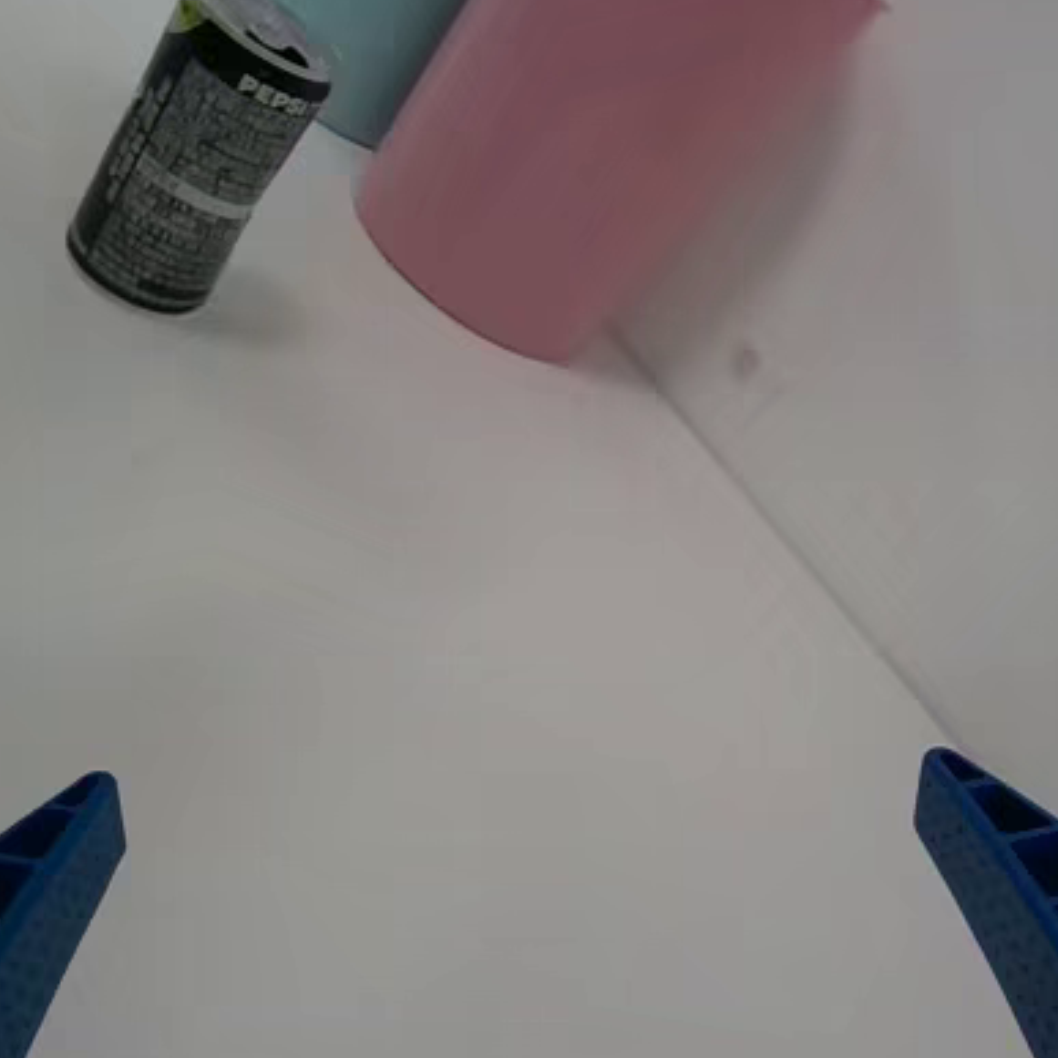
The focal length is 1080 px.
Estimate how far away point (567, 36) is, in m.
0.452
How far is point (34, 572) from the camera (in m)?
0.268
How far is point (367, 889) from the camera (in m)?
0.263
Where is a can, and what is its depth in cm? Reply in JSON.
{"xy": [231, 83], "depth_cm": 32.3}
